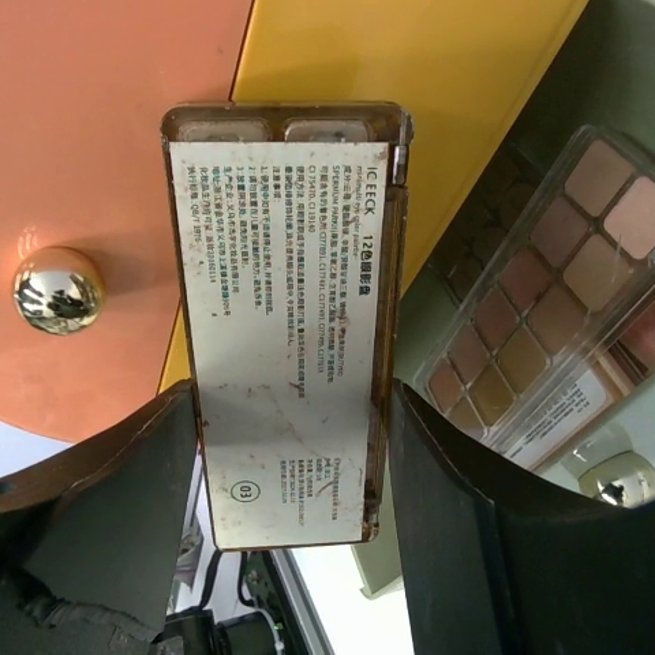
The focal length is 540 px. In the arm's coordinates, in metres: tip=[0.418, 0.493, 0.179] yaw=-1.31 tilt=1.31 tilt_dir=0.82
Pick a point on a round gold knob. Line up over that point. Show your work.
Round gold knob: pixel (59, 283)
Spot straight below the gripper: (533, 392)
Offset right in the picture ≈ -0.015 m
Offset up in the picture ≈ 0.029 m
Picture right, in the arm's axes = (cos(yaw), sin(yaw)) = (cos(-1.31), sin(-1.31)) = (0.258, -0.966)
Picture up, in the arm's axes = (-sin(yaw), cos(yaw)) = (0.966, 0.258)
Move = offset right * picture right + offset up * picture up = -0.015 * (0.258, -0.966) + 0.029 * (0.966, 0.258) = (0.024, 0.022) m
New position = tip + move = (0.418, 0.493) + (0.024, 0.022) = (0.442, 0.515) m
Distance to move = sqrt(0.024^2 + 0.022^2) = 0.033 m
Already lined up (within 0.02 m)? 0.033 >= 0.02, so no
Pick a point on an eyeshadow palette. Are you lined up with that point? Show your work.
Eyeshadow palette: pixel (610, 224)
Spot straight below the gripper: (533, 392)
Offset right in the picture ≈ 0.034 m
Offset up in the picture ≈ 0.053 m
Picture right, in the arm's axes = (cos(yaw), sin(yaw)) = (cos(-1.31), sin(-1.31)) = (0.258, -0.966)
Picture up, in the arm's axes = (-sin(yaw), cos(yaw)) = (0.966, 0.258)
Move = offset right * picture right + offset up * picture up = 0.034 * (0.258, -0.966) + 0.053 * (0.966, 0.258) = (0.060, -0.019) m
New position = tip + move = (0.418, 0.493) + (0.060, -0.019) = (0.478, 0.474) m
Distance to move = sqrt(0.060^2 + (-0.019)^2) = 0.063 m
Lined up (within 0.02 m)? 0.063 >= 0.02, so no
